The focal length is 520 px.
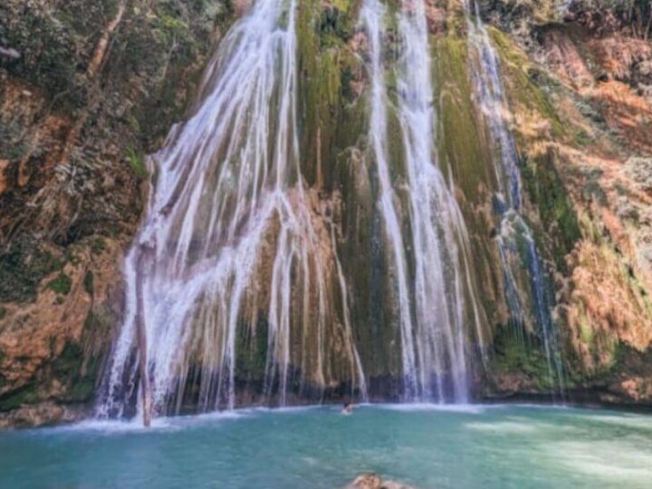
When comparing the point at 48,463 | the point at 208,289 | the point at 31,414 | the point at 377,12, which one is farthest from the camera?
the point at 377,12

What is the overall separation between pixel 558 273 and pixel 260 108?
362 inches

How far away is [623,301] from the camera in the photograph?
12.2 metres

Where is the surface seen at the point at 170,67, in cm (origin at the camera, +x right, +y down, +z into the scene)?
(-416, -479, 1442)

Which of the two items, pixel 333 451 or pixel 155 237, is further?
pixel 155 237

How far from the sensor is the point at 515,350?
12478 mm

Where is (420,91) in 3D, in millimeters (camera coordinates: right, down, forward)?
(3021, -4841, 16341)

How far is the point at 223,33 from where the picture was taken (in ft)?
54.4

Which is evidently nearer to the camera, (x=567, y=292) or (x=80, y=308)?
(x=80, y=308)

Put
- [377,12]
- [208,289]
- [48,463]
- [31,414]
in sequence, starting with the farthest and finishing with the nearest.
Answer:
[377,12]
[208,289]
[31,414]
[48,463]

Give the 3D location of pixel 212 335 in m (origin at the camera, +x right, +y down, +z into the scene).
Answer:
(-2.31, 1.86, 10.85)

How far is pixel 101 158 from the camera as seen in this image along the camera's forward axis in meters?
11.5

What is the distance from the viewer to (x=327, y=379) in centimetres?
1142

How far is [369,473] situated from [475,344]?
7.03m

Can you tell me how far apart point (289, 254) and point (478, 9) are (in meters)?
14.8

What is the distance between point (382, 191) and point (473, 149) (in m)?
3.43

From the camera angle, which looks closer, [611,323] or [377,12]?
[611,323]

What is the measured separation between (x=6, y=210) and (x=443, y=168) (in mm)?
10394

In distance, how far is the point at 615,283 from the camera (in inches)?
496

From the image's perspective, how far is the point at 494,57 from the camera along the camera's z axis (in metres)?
17.7

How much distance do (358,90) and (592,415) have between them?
35.1 feet

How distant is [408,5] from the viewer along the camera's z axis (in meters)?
18.9

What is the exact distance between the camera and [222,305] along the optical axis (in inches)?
441
